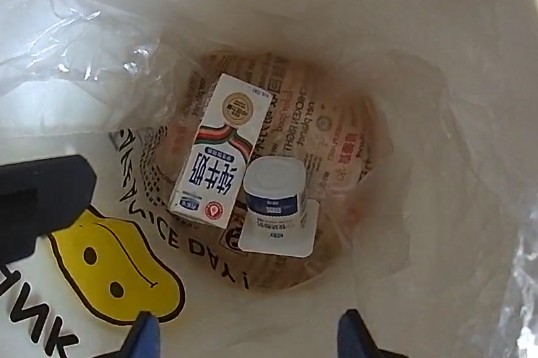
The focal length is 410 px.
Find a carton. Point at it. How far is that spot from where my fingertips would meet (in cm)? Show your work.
Where the fingertips would meet: pixel (249, 335), depth: about 12.9 cm
Carton: pixel (217, 163), depth: about 33.7 cm
Forward = object depth - fingertip depth = 33.7 - 12.9 = 20.8 cm
Right of the fingertips: about -2.5 cm
Down from the fingertips: about -8.8 cm
Distance = sqrt(forward^2 + right^2 + down^2) = sqrt(20.8^2 + (-2.5)^2 + (-8.8)^2) = 22.7 cm
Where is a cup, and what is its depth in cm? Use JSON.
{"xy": [275, 204], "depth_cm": 32.2}
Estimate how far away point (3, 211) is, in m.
0.073
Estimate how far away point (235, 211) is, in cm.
35.2
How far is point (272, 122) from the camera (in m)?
0.353
